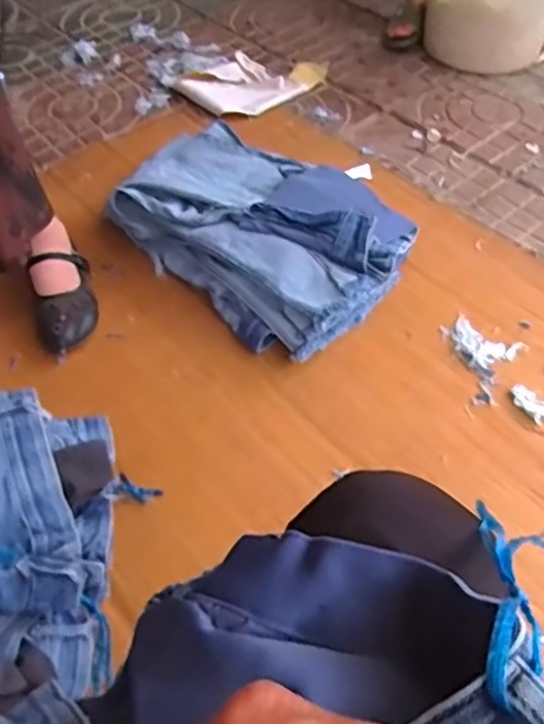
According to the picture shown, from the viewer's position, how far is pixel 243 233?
97.2cm

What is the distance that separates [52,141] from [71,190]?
302 millimetres

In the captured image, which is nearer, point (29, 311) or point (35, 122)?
point (29, 311)

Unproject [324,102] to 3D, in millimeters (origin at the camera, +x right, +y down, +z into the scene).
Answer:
(117, -586, 1438)

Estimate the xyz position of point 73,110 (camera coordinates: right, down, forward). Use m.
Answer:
(-0.486, -0.616, 1.567)

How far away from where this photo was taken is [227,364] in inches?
37.26

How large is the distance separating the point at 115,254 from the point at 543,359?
73.2 centimetres

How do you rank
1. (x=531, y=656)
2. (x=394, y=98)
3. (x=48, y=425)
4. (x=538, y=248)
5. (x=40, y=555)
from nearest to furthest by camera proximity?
1. (x=531, y=656)
2. (x=40, y=555)
3. (x=48, y=425)
4. (x=538, y=248)
5. (x=394, y=98)

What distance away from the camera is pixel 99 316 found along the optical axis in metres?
1.03

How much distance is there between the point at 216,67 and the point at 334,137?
448mm

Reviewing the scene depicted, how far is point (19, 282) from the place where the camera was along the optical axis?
1.05m

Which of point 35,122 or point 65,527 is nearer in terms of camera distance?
point 65,527

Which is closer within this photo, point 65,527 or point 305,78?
point 65,527

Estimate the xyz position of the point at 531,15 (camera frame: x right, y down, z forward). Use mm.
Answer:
(574, -767, 1393)

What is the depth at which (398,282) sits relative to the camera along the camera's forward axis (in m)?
1.01

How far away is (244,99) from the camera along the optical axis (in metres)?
1.45

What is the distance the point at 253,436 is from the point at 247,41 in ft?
4.22

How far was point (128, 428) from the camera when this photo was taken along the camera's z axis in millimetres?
886

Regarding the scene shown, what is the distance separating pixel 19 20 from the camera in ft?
7.07

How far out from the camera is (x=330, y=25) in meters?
1.76

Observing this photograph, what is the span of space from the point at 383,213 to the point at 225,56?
34.12 inches

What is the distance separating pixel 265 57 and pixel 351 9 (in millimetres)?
374

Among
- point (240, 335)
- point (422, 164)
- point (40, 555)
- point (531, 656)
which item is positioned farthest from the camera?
point (422, 164)
